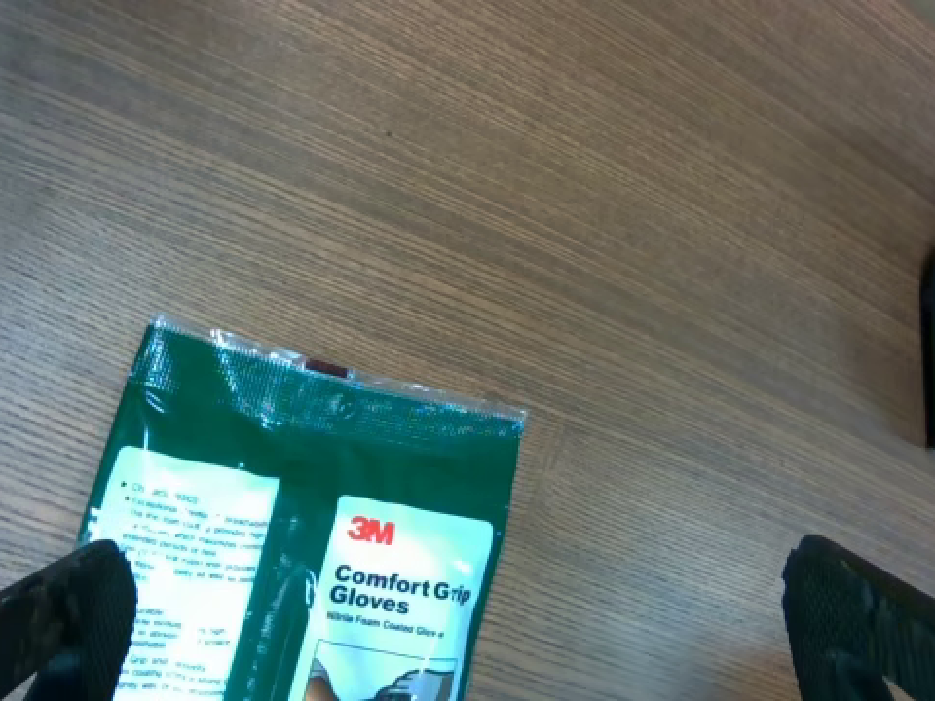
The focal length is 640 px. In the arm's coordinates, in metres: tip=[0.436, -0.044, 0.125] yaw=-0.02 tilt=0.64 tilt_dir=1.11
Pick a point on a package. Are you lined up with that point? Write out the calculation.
Package: at (299, 499)
Going straight down, the gripper lands at: (347, 491)
Error right in the picture ≈ -0.016 m
Error up in the picture ≈ -0.002 m
Picture right, in the arm's axes = (cos(yaw), sin(yaw)) = (cos(-0.02), sin(-0.02)) = (1.000, -0.020)
Picture up, in the arm's axes = (-sin(yaw), cos(yaw)) = (0.020, 1.000)
Move = error right × picture right + error up × picture up = -0.016 × (1.000, -0.020) + (-0.002) × (0.020, 1.000) = (-0.016, -0.002) m
New position = tip + move = (0.436, -0.044) + (-0.016, -0.002) = (0.420, -0.046) m
Distance to move = √((-0.016)² + (-0.002)²) = 0.016 m
Lined up (within 0.02 m)? 0.016 < 0.02, so yes
